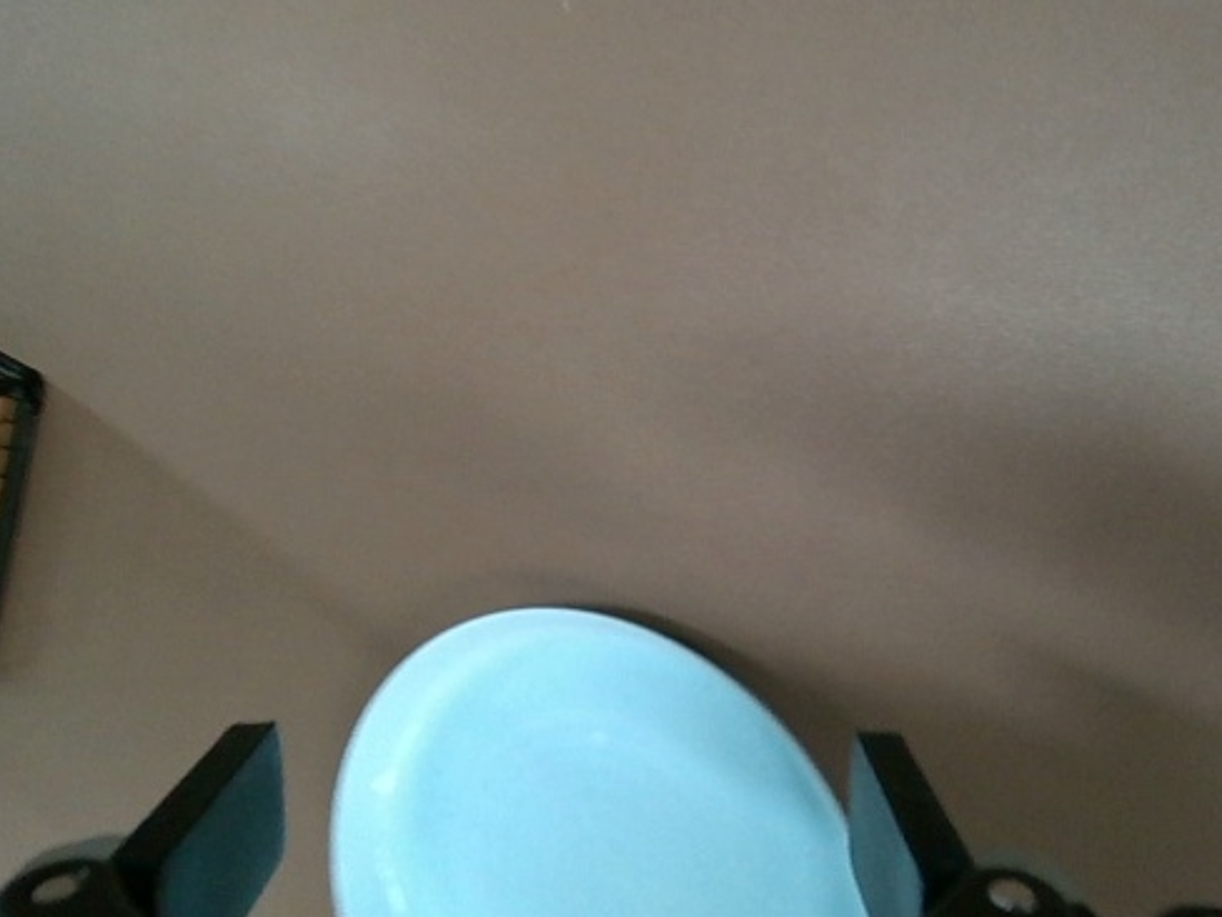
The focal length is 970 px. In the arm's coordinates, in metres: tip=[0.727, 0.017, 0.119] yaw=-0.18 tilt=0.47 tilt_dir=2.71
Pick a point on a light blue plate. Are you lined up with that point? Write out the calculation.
Light blue plate: at (574, 818)
Going straight down, the gripper lands at: (785, 610)
Offset right in the picture ≈ -0.068 m
Offset up in the picture ≈ -0.069 m
Picture right, in the arm's axes = (cos(yaw), sin(yaw)) = (cos(-0.18), sin(-0.18)) = (0.984, -0.179)
Picture up, in the arm's axes = (-sin(yaw), cos(yaw)) = (0.179, 0.984)
Move = offset right × picture right + offset up × picture up = -0.068 × (0.984, -0.179) + (-0.069) × (0.179, 0.984) = (-0.079, -0.056) m
Goal = tip + move = (0.727, 0.017) + (-0.079, -0.056) = (0.648, -0.039) m
Distance to move = √((-0.079)² + (-0.056)²) = 0.097 m
Lined up (within 0.02 m)? 0.097 ≥ 0.02, so no
